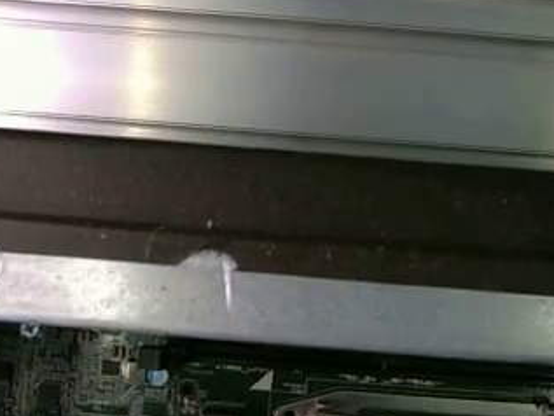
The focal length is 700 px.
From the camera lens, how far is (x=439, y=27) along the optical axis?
235 millimetres

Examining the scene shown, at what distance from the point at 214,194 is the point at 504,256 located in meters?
0.028

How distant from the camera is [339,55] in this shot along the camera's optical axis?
0.786 feet

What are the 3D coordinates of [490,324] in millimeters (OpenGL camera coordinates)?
(21, -11, -67)

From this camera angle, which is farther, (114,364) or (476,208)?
(114,364)

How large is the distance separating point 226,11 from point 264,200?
185mm

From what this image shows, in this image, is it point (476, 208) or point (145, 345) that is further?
point (145, 345)

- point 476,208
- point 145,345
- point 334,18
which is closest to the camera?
point 476,208

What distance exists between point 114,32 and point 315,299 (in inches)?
7.76

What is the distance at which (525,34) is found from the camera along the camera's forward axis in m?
0.235

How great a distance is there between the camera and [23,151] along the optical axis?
67 millimetres

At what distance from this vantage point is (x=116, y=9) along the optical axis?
0.241m

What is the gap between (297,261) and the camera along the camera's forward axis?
0.221ft

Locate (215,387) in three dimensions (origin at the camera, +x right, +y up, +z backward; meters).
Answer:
(-0.019, -0.055, -0.218)

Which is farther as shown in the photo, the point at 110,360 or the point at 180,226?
the point at 110,360

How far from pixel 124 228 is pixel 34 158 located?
0.036 feet

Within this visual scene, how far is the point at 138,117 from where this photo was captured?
9.66 inches

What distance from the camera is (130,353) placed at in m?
0.219

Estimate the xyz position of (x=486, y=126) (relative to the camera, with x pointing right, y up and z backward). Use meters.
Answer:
(0.074, 0.029, -0.239)

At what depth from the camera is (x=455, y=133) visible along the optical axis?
0.788 feet

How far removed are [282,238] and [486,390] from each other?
0.169m

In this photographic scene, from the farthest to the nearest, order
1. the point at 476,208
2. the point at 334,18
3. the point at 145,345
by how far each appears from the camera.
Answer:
the point at 334,18
the point at 145,345
the point at 476,208

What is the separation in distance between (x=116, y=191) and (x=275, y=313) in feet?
0.063
